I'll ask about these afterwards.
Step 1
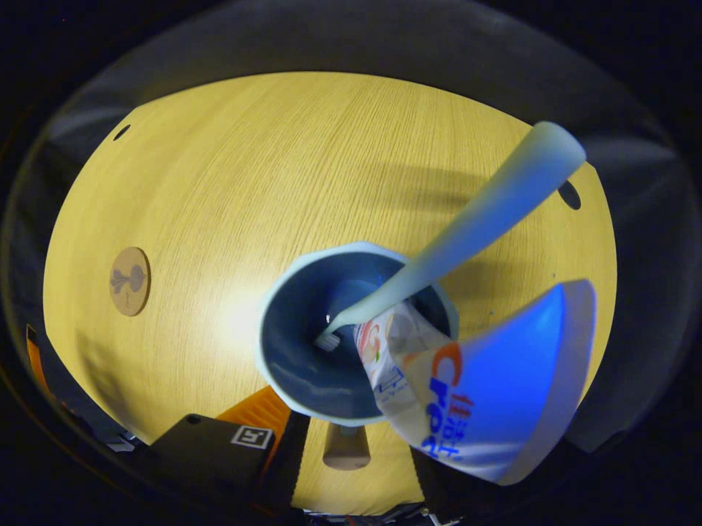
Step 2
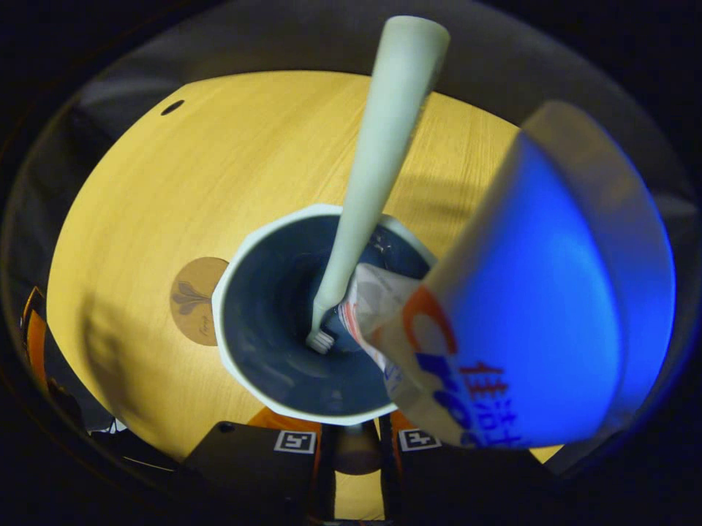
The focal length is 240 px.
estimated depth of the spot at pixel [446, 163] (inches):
9.2
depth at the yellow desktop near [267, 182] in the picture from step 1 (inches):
8.0
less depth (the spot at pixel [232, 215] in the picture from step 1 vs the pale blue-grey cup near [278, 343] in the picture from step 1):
pale blue-grey cup near [278, 343] in the picture from step 1
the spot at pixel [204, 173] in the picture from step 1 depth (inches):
8.0
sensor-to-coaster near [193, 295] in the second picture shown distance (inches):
7.7
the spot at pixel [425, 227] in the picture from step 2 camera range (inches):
8.5
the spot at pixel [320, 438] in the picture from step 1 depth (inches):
6.1
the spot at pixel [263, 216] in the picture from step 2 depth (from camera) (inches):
8.5
